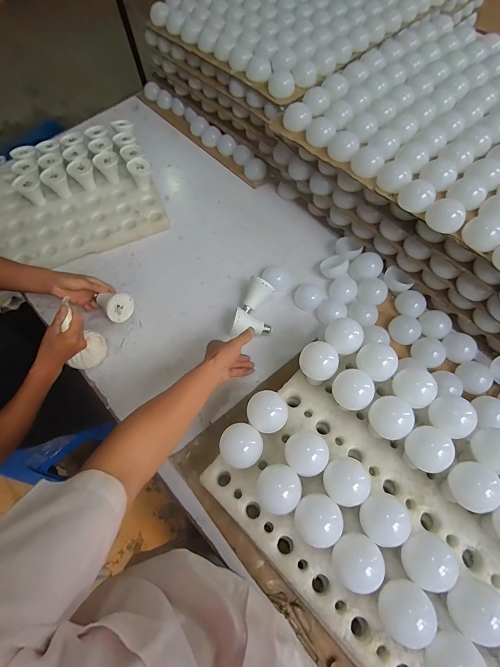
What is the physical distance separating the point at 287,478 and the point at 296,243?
0.579 metres

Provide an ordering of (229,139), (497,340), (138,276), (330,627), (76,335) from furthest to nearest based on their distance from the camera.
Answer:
(229,139) → (138,276) → (497,340) → (76,335) → (330,627)

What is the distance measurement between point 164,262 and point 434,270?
63.5cm

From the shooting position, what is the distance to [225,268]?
831mm

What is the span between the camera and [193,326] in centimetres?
76.2

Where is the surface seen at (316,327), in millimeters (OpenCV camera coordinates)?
(151, -14, 743)

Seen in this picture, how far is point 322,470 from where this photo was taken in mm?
491

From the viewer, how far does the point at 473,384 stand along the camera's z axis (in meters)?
0.655

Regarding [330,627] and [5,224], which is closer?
[330,627]

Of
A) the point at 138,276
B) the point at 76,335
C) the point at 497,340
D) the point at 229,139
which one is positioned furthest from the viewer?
the point at 229,139

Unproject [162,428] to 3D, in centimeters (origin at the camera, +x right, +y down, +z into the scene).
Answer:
(-11.5, 12.5, 43.1)

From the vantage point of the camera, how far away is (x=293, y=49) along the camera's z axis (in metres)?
0.858

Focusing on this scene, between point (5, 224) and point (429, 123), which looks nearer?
point (429, 123)

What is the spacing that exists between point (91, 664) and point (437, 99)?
3.464 feet

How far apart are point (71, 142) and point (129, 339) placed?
624 millimetres

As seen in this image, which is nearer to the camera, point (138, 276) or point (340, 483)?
point (340, 483)

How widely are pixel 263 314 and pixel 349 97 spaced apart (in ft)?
1.798

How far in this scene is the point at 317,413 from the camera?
601 mm

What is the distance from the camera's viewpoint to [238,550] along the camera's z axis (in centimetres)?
55.9

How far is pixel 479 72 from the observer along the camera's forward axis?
78.2 cm

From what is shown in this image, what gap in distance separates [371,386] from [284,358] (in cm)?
22.3

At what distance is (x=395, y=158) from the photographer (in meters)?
0.676

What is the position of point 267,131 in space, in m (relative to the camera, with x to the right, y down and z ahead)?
(0.048, -0.557, 0.904)
